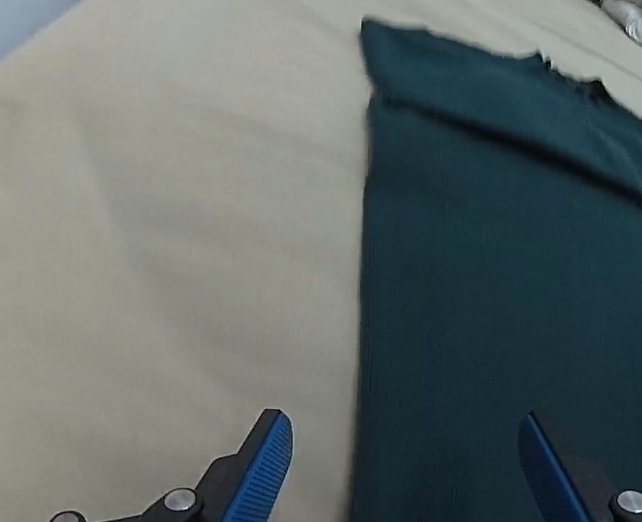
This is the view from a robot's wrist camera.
Tell me which of point <159, 227> and point <291, 350> is more distant from the lens.
A: point <159, 227> B: point <291, 350>
A

What's the camera's distance to point <250, 509>?
A: 3.3 inches B: 6.3 inches
A

I'd like the distance from the camera to point <112, 341>.
A: 6.5 inches B: 3.9 inches C: 2.3 inches
A

Say the depth of point <477, 248>.
A: 12.4 inches B: 8.4 inches C: 5.7 inches
B

Say the depth of point <572, 249>.
A: 8.9 inches B: 4.4 inches
A

Say the depth of point <596, 289>.
A: 8.2 inches B: 4.4 inches
A

